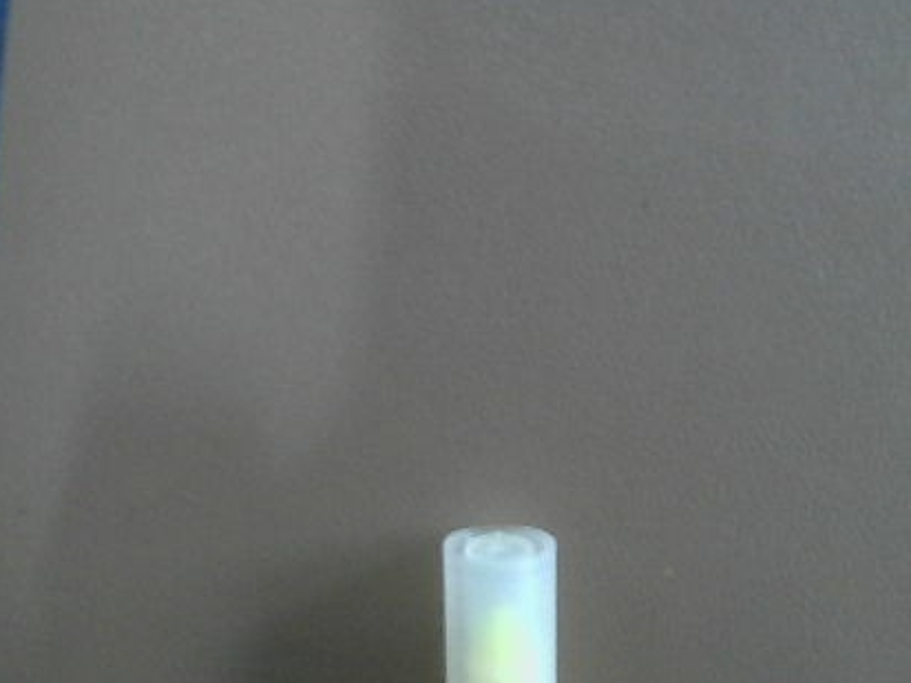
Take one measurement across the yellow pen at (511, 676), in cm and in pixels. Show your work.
True span ≈ 1.5 cm
Opposite edges: (447, 676), (553, 676)
Apparent span = 553 - 447 = 106 px
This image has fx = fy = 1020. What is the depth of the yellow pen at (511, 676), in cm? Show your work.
Distance = focal length · true span / apparent span = 1020 · 1.5 / 106 = 14.4 cm
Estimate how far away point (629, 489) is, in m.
0.150
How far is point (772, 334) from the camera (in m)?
0.148
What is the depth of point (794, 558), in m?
0.151
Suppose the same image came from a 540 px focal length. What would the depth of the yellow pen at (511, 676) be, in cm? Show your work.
Distance = focal length · true span / apparent span = 540 · 1.5 / 106 = 7.6 cm
